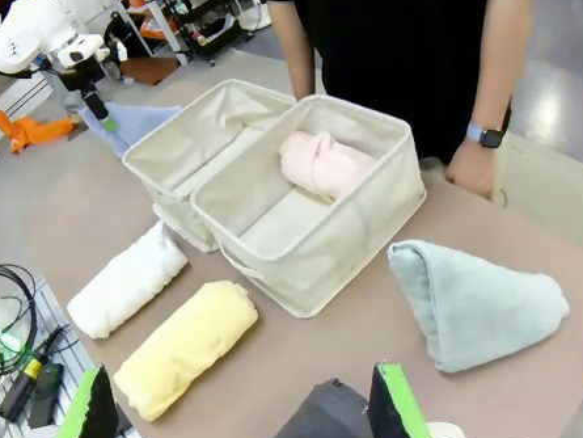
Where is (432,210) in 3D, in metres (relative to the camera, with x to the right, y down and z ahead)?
(0.216, -0.014, 0.705)

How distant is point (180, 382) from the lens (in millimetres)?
601

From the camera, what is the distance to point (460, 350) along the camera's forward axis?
49.8 centimetres

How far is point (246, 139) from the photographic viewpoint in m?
0.952

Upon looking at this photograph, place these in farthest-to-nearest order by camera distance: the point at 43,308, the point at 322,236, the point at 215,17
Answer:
the point at 215,17 > the point at 43,308 > the point at 322,236

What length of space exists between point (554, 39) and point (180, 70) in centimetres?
251.0

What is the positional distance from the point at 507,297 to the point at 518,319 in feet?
0.131

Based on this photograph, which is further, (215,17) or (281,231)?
(215,17)

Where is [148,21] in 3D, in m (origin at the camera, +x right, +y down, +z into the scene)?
(-1.059, -1.516, 3.302)

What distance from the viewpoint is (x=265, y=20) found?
10.701ft

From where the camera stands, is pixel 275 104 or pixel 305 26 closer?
pixel 305 26

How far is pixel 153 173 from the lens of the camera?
0.881m

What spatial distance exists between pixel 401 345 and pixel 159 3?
3075 mm

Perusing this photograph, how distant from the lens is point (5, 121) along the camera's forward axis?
3448 millimetres

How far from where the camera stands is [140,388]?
586mm

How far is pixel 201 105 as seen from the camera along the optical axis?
90.0 centimetres

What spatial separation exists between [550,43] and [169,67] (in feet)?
8.574

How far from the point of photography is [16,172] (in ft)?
10.719

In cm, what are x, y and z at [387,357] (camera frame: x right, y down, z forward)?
(12.4, 17.4, 57.9)

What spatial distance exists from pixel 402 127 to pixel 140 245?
448 mm

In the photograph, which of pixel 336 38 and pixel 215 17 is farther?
pixel 215 17

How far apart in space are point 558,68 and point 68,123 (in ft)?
10.991

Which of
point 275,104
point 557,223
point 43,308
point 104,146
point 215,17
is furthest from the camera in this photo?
point 215,17
